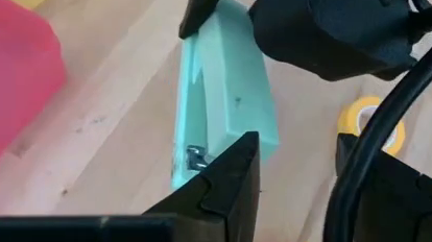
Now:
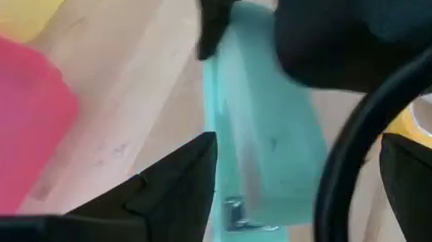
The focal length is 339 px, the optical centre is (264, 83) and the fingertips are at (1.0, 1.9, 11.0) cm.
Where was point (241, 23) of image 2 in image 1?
[224, 13]
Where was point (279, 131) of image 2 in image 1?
[243, 94]
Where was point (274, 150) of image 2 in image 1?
[237, 106]
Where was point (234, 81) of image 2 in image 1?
[210, 54]
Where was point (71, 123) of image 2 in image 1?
[58, 90]
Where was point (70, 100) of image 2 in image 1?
[61, 69]
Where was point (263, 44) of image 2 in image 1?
[239, 31]
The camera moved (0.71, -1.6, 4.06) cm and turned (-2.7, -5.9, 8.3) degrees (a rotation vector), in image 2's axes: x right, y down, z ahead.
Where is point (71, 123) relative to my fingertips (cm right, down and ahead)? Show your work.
In image 1: (58, 90)
Lens distortion: small
Without the rotation = (58, 90) rotated by (2.7, 5.9, -8.3) degrees = (105, 100)
Parallax in x = 105 - 71 = 34 px
Pixels from centre = 105 - 264 = -159 px
Depth = (focal length × move right - pixels from centre × move ahead) / parallax = (339 × 0.71 - (-159) × 4.06) / 34 = (240.69 - (-645.54)) / 34 = 886.23 / 34 = 26.1 cm
Right of the camera = (x - centre x) × depth / focal length = (71 - 264) × 26.1 / 339 = -14.9 cm
Down from the camera = (y - centre y) × depth / focal length = (123 - 83) × 26.1 / 339 = 3.1 cm
Offset = (right, down, depth) - fingertips = (-14.9, 3.1, 26.1) - (1.0, 1.9, 11.0) = (-15.9, 1.2, 15.1) cm
Between the fingers? no
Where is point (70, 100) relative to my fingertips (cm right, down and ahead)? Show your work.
In image 1: (61, 69)
Lens distortion: small
Without the rotation = (61, 69) rotated by (2.7, 5.9, -8.3) degrees = (105, 80)
Parallax in x = 105 - 70 = 35 px
Pixels from centre = 105 - 264 = -159 px
Depth = (focal length × move right - pixels from centre × move ahead) / parallax = (339 × 0.71 - (-159) × 4.06) / 35 = (240.69 - (-645.54)) / 35 = 886.23 / 35 = 25.3 cm
Right of the camera = (x - centre x) × depth / focal length = (70 - 264) × 25.3 / 339 = -14.5 cm
Down from the camera = (y - centre y) × depth / focal length = (100 - 83) × 25.3 / 339 = 1.3 cm
Offset = (right, down, depth) - fingertips = (-14.5, 1.3, 25.3) - (1.0, 1.9, 11.0) = (-15.5, -0.6, 14.3) cm
Between the fingers? no
